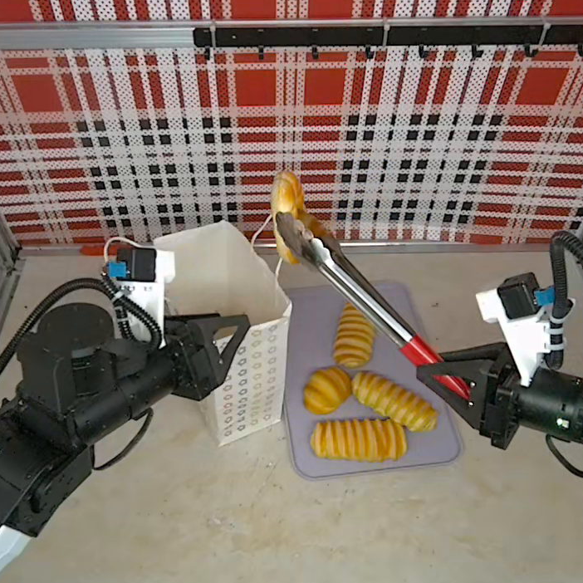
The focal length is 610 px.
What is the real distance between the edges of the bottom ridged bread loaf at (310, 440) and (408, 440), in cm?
14.9
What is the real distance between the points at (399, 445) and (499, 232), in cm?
55.9
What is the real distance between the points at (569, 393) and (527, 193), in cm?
77.2
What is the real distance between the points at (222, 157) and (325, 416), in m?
0.51
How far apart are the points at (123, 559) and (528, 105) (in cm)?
96.9
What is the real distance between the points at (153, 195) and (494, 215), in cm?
68.3
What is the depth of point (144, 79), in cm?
99.2
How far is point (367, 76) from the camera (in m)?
1.00
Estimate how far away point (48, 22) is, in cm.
90.9
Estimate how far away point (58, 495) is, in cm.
46.4
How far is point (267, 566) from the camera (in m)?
0.85
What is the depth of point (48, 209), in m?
1.21
